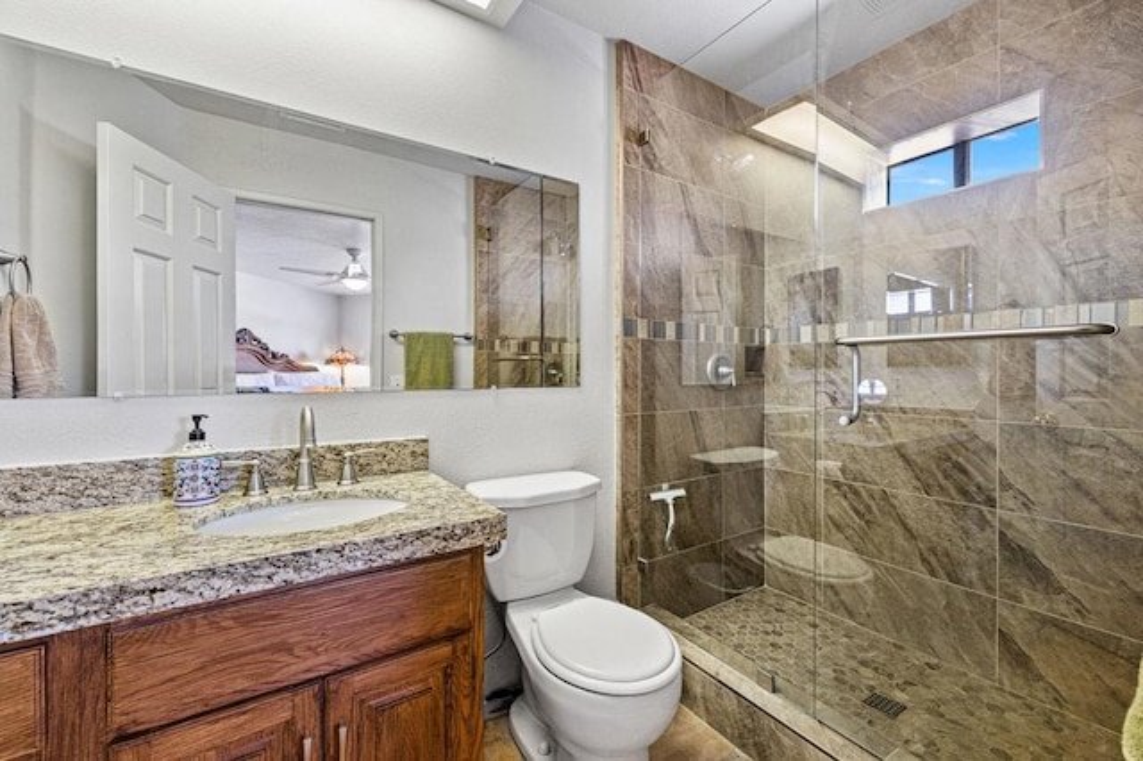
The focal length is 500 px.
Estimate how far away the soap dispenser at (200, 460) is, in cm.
114.2
